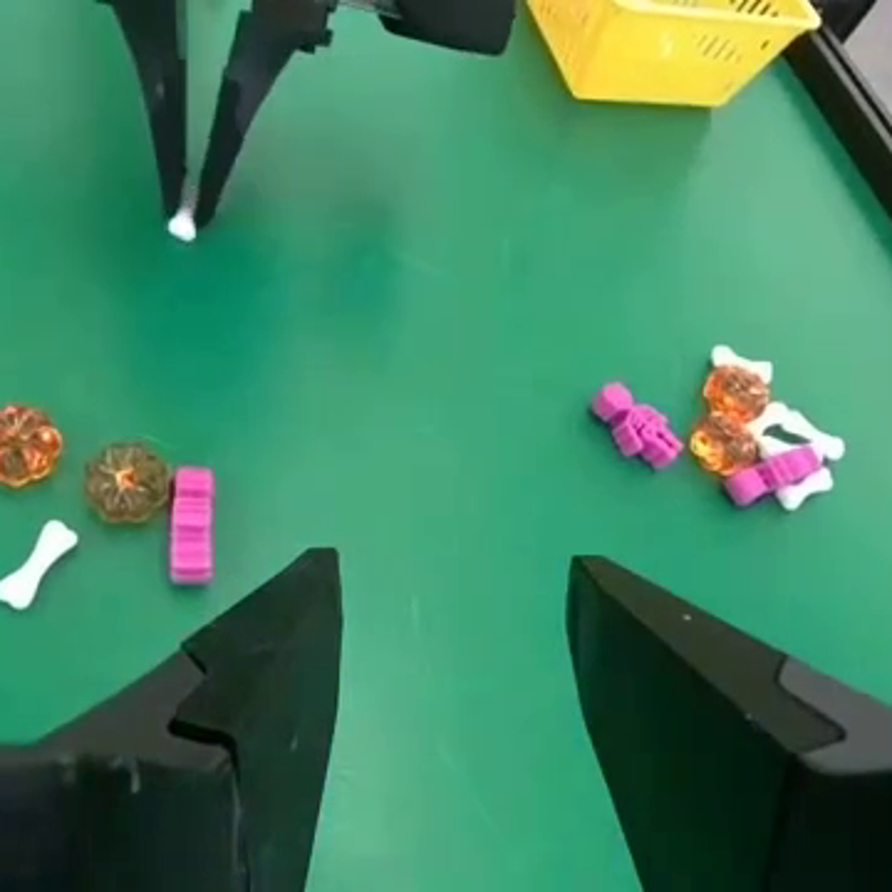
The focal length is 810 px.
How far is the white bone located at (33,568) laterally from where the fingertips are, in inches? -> Left: 4.2 inches.
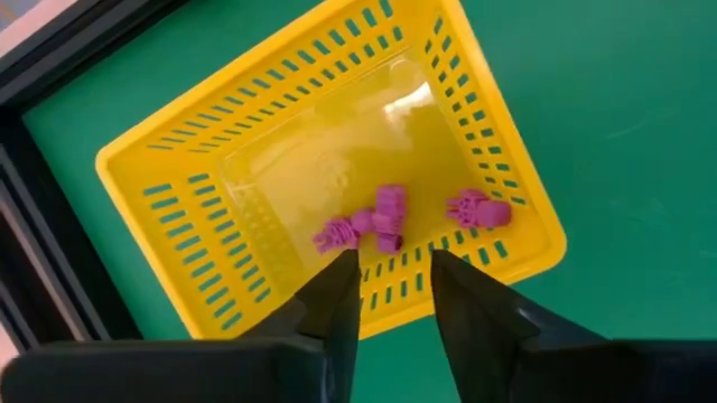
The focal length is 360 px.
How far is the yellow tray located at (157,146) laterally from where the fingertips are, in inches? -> Left: 3.6 inches.
